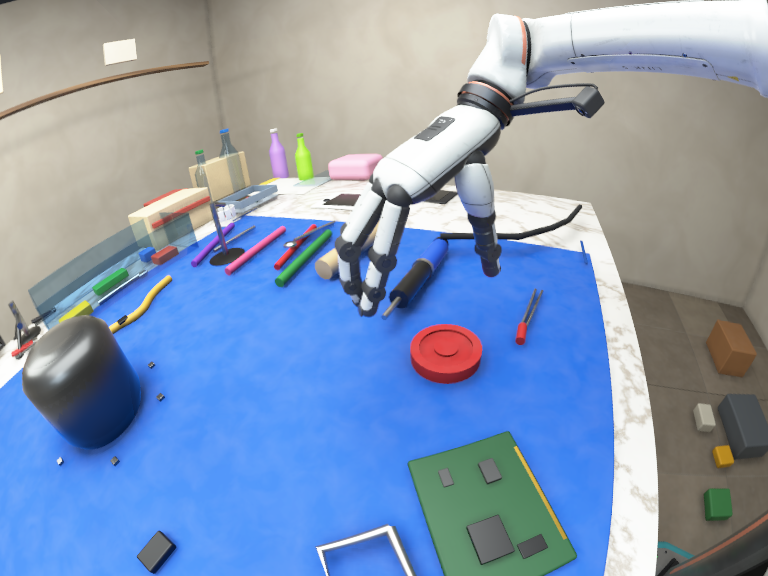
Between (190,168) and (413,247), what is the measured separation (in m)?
1.338

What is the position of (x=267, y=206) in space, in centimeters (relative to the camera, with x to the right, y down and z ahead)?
(-47.7, -33.4, 127.6)

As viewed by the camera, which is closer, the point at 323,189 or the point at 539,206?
the point at 539,206

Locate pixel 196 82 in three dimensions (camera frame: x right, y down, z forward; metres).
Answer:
(-1.730, -1.896, 2.313)

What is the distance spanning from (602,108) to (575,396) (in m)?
1.944

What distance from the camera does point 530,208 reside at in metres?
1.033

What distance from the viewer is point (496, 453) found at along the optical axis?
33.2 cm

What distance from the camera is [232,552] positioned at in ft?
0.808

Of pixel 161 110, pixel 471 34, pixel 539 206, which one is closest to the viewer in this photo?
pixel 539 206

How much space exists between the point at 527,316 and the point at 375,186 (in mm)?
384

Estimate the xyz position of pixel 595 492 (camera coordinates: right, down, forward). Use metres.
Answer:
(0.236, 0.228, 0.269)

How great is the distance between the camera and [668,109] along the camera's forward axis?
126.2 cm

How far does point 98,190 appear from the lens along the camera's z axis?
1.790 metres

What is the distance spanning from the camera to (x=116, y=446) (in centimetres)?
34.6

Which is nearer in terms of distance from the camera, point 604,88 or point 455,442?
point 455,442

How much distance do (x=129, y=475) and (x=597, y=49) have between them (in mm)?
709

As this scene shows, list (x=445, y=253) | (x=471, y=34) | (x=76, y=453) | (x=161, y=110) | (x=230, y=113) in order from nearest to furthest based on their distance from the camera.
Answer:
(x=76, y=453) → (x=445, y=253) → (x=471, y=34) → (x=161, y=110) → (x=230, y=113)

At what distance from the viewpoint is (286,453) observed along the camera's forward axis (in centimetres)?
36.1

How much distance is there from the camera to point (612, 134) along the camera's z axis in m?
1.534

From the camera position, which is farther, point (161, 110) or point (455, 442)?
point (161, 110)

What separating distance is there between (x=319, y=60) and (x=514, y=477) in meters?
2.668

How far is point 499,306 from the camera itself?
580 millimetres

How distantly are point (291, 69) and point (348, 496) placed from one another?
2.794 metres
